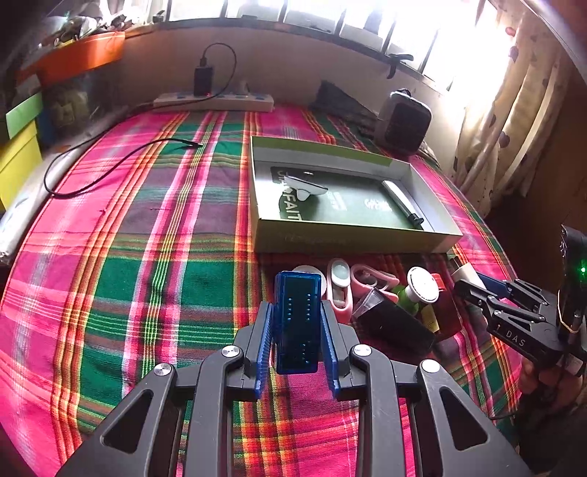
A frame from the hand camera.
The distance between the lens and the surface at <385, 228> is 0.178 m.
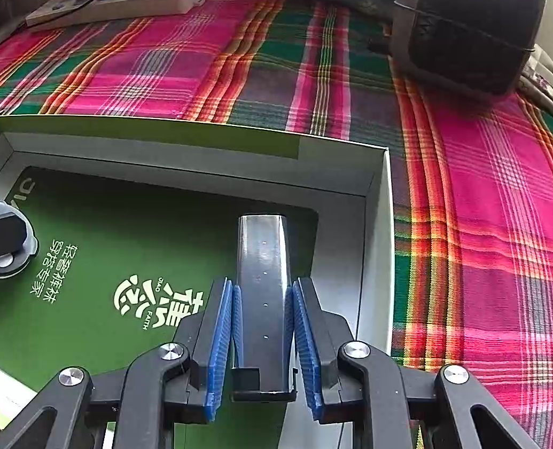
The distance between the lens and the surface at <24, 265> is 0.126 m.
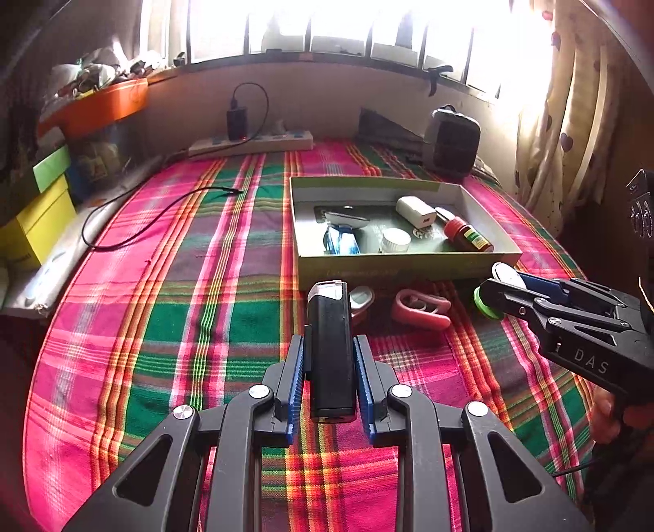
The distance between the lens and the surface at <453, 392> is 0.148 m.
